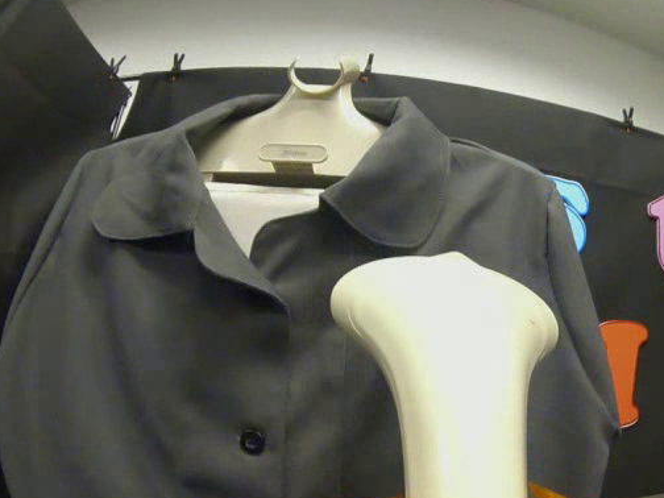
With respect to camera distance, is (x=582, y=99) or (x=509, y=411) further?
(x=582, y=99)

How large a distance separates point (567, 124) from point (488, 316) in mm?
1232

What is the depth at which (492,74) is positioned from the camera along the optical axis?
179.2 centimetres

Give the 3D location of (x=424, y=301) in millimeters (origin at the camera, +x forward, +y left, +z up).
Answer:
(142, -31, -20)

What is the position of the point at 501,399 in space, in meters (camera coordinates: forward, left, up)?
(0.113, -0.049, -0.051)

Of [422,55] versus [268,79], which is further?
[422,55]

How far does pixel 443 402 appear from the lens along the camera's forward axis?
11.4cm

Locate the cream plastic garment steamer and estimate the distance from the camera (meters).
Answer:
(461,455), 0.100 meters

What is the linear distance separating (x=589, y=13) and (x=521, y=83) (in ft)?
3.05

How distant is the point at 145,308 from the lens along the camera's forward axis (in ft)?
0.85

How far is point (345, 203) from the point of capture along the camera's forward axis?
261 mm

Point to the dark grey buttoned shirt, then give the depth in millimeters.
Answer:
[169, 389], 239 millimeters

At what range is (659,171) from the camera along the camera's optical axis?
40.67 inches

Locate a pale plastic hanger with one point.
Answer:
(297, 133)

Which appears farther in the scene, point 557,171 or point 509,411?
point 557,171

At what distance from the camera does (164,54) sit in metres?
1.81

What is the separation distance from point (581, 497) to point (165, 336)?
27.9 centimetres

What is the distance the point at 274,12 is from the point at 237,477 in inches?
90.71

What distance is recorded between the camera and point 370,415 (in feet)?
0.76

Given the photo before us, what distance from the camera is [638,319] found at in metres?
0.88
